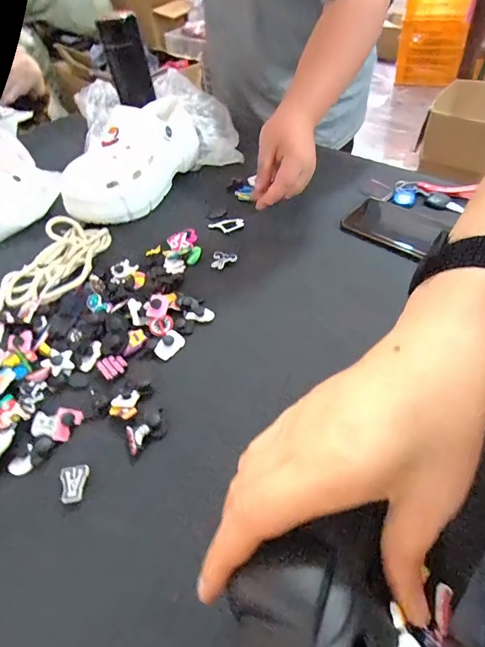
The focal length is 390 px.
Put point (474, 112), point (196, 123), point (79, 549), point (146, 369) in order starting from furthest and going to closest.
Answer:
1. point (474, 112)
2. point (196, 123)
3. point (146, 369)
4. point (79, 549)

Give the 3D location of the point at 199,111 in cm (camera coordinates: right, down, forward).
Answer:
(-7.8, -38.6, 70.6)

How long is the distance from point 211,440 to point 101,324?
0.169m

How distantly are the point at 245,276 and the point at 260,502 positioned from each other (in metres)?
0.327

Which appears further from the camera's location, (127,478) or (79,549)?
(127,478)

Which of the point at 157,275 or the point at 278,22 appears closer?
the point at 157,275

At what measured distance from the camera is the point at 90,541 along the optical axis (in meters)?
0.284

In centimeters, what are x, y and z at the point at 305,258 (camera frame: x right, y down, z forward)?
(7.7, -7.9, 47.3)

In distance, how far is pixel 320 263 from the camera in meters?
0.469

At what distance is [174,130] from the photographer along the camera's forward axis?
0.590 meters

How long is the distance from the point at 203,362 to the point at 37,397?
0.501 feet

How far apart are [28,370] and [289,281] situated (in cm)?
28.6

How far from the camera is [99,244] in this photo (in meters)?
0.515

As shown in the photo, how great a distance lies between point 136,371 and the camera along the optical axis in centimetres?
38.0

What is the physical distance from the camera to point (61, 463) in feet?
1.089

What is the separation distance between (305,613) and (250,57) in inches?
34.70

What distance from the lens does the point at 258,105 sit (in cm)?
79.0

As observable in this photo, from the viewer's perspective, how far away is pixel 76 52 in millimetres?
2130

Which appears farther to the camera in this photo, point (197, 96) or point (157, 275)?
point (197, 96)

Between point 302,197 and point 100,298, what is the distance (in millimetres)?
287

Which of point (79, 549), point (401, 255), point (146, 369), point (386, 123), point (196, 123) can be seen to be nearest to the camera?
point (79, 549)

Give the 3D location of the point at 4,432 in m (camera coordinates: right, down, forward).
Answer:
(-0.200, 0.092, 0.342)

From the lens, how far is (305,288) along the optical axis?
0.453 metres
